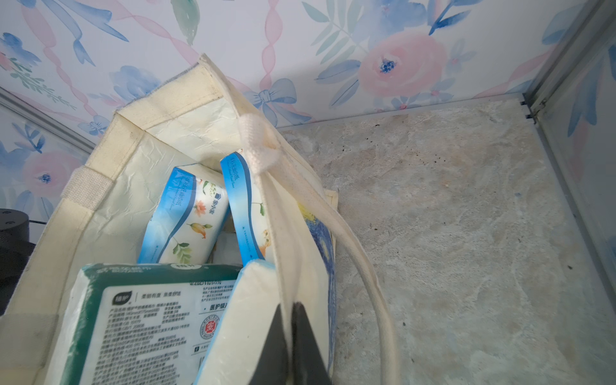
What is the Euclidean distance between the green-and-white pack @ 140,316 and the spot at pixel 126,175? Roughly is fine. Write numbers in words. Eighteen centimetres
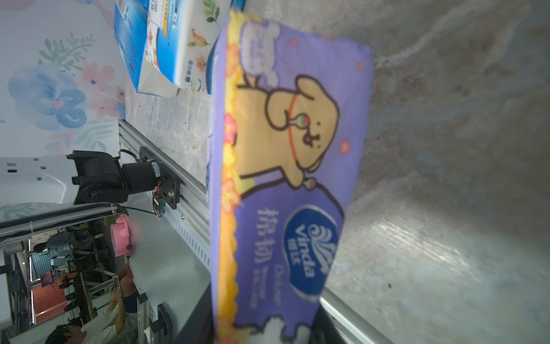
What is the Euclidean distance between the spot at pixel 388,298 and the lilac pack @ 286,179? Roughly is fine. Write numbers in words. Eighteen centimetres
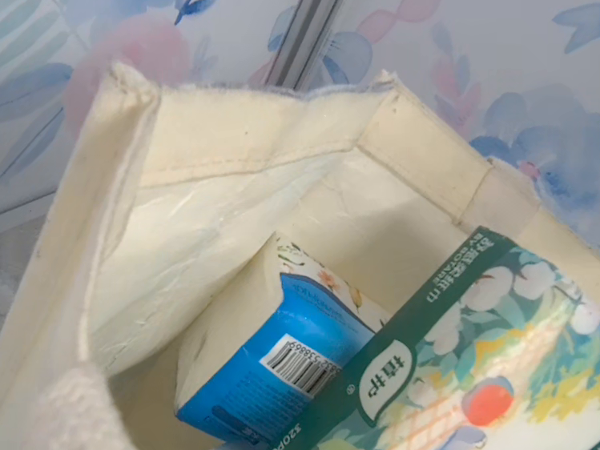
What is the Euclidean distance between the spot at pixel 271,3 and the spot at pixel 529,36? Roughly is fine. Write numbers in words. Twenty-five centimetres
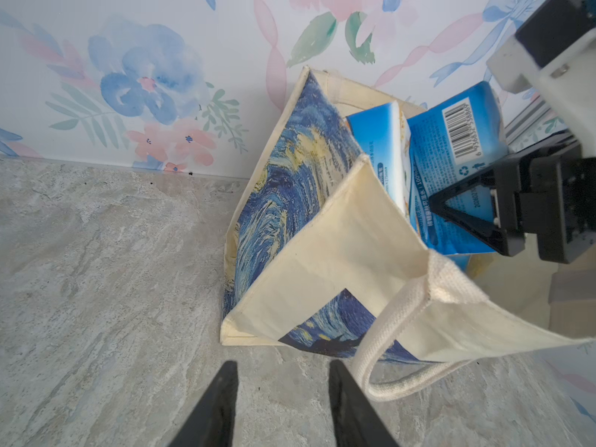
What is the Euclidean distance between the blue tissue pack @ 451,127 and the spot at pixel 184,274? Roughly is fine. Write numbers in words. Thirty-six centimetres
